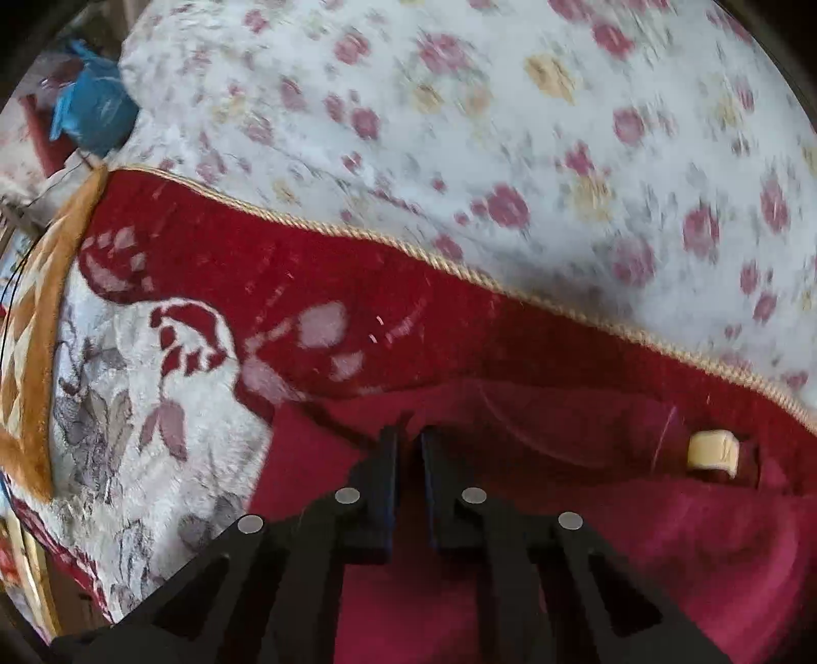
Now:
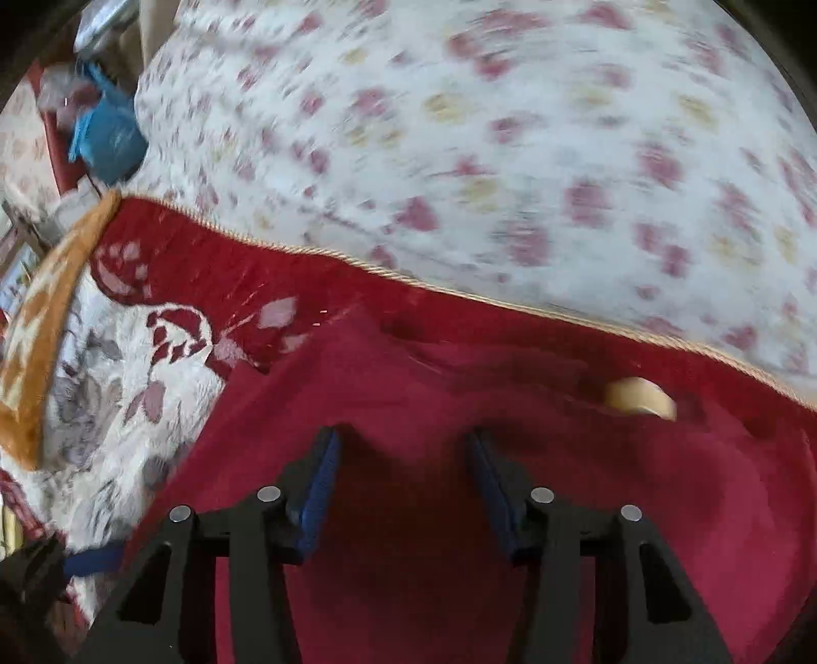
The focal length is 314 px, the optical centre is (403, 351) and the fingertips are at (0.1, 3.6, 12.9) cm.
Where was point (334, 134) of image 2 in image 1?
[386, 90]
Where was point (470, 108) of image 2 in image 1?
[585, 85]
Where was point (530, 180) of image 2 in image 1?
[652, 192]
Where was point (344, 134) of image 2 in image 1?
[402, 91]
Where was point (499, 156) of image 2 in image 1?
[619, 155]
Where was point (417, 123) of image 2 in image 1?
[512, 90]
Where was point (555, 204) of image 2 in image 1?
[676, 223]
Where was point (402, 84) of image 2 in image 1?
[489, 35]
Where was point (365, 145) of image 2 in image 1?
[435, 109]
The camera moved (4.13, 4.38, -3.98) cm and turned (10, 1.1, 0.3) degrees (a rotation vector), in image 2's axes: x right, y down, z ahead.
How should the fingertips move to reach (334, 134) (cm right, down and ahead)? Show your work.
Match in image 1: (386, 90)
Lens distortion: too large to triangulate
Depth: about 19.6 cm
Right of the camera: about -5.3 cm
Down from the camera: about -16.8 cm
From the fingertips = (right, down, depth) - fingertips = (-5.3, -16.8, 19.6) - (0.1, 3.6, 12.9) = (-5.4, -20.4, 6.7) cm
Would closing now pinch that exact spot? no
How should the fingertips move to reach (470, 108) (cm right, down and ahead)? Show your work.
Match in image 1: (585, 85)
Lens distortion: too large to triangulate
Depth: about 15.0 cm
Right of the camera: about 4.2 cm
Down from the camera: about -15.3 cm
From the fingertips = (right, down, depth) - fingertips = (4.2, -15.3, 15.0) - (0.1, 3.6, 12.9) = (4.1, -18.9, 2.1) cm
Would closing now pinch that exact spot? no
